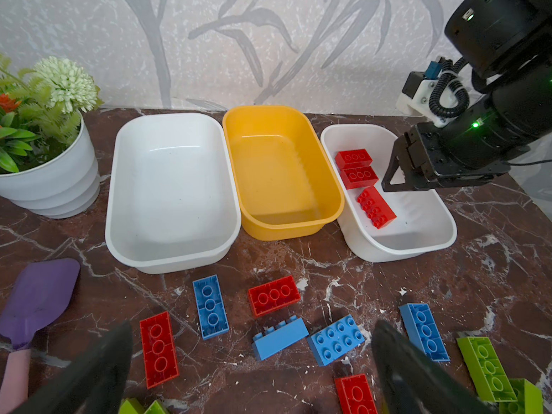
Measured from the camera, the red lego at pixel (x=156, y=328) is 11.0 inches away.
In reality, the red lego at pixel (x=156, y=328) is 1.3 inches wide.
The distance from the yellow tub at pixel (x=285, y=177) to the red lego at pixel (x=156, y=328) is 11.8 inches.
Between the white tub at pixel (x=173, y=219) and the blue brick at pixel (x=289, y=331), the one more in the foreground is the blue brick.
